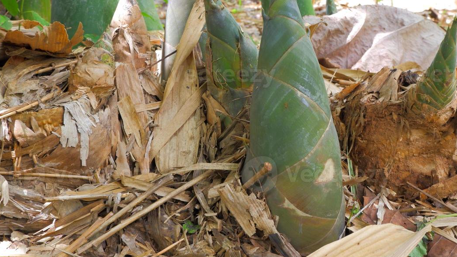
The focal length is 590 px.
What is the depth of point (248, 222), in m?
0.737
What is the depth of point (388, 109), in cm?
84.7
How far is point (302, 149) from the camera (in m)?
0.700
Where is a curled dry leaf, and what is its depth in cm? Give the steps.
Pixel: (46, 38)
Edges: (4, 38), (83, 38)
Size in pixels = 83 − 4 = 79 px
Real size ≈ 11.6 cm
Depth = focal length × real size / size in pixels = 590 × 11.6 / 79 = 86.6 cm
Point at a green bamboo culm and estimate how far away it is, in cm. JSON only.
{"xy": [294, 128], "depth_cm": 69.6}
